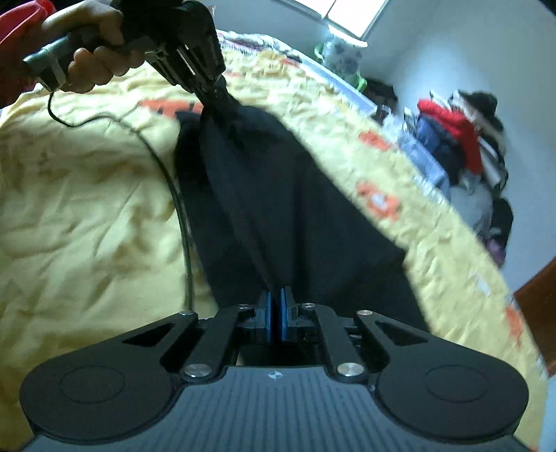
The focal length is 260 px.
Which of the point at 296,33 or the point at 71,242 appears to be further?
the point at 296,33

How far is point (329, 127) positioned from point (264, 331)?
1.471 feet

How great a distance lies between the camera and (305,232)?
201 millimetres

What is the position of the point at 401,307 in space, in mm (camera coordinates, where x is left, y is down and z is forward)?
(-103, 62, 192)

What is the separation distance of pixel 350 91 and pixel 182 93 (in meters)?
0.904

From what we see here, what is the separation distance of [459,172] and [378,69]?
161.5 centimetres

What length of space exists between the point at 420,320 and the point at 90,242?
10.16 inches

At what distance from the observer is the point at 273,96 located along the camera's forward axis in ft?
1.415

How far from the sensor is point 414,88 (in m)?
2.102

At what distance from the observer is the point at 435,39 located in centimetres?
174.1

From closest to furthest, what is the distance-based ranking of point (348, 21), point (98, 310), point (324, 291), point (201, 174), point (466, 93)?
point (98, 310) < point (324, 291) < point (201, 174) < point (466, 93) < point (348, 21)

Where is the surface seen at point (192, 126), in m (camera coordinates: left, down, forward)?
(0.092, -0.117, 0.258)

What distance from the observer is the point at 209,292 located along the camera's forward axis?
0.491ft

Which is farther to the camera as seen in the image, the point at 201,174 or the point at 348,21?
the point at 348,21

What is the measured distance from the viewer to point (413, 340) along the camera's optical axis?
0.227 feet

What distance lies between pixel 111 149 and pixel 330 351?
9.04 inches

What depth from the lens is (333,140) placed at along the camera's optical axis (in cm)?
41.6

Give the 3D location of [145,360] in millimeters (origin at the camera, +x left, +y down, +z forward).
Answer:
(34, 33, 55)

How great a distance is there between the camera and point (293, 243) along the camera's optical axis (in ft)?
0.618

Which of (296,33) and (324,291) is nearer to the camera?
(324,291)

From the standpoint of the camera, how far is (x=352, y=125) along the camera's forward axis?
0.552 meters

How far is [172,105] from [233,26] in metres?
2.081

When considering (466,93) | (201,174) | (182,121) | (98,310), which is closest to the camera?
(98,310)
